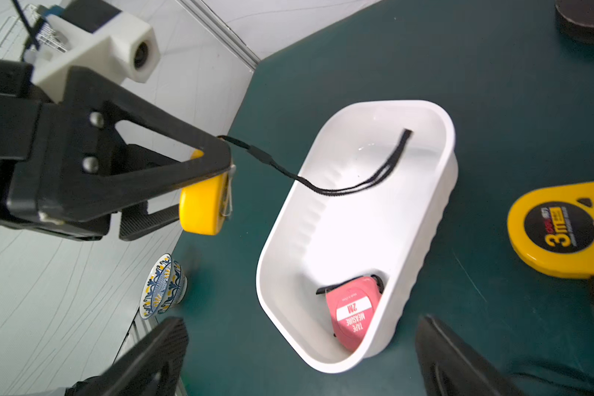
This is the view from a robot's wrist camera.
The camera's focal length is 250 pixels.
Say whether the white storage box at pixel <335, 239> is less than 370 mm from the pincer tips. Answer yes or no. yes
How far should I advance the hand so its fingertips are level with the pink tape measure at pixel <352, 296>, in millimetres? 123
I'm aiming for the yellow tape measure at pixel <567, 239>: left or right from here? right
How far should the hand move laterally to line up with the pink tape measure at pixel <352, 296>, in millimetres? 59 to the right
Question for the scene: gripper goes 170 mm ahead in its facing direction — is the yellow tape measure at pixel <567, 239> still beyond it? Answer yes or no. no
